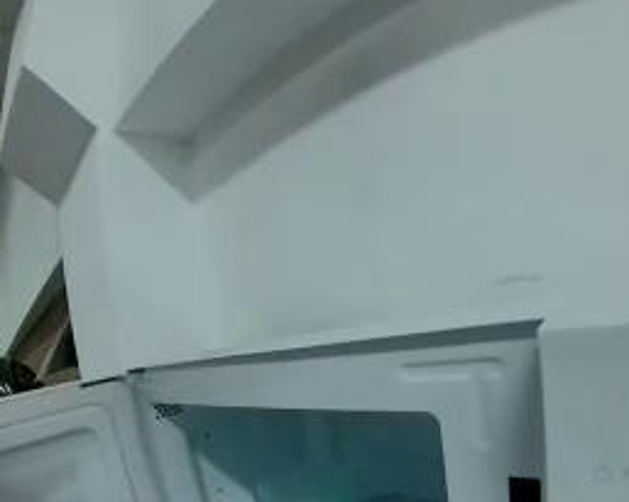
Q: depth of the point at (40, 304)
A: Approximately 1.676 metres
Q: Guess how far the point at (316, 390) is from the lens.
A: Approximately 0.168 metres
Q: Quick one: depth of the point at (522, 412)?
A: Approximately 0.102 metres
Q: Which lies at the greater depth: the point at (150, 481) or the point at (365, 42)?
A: The point at (365, 42)
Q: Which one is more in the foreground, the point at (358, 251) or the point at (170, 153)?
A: The point at (358, 251)
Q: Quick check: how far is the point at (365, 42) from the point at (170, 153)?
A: Approximately 0.464 metres
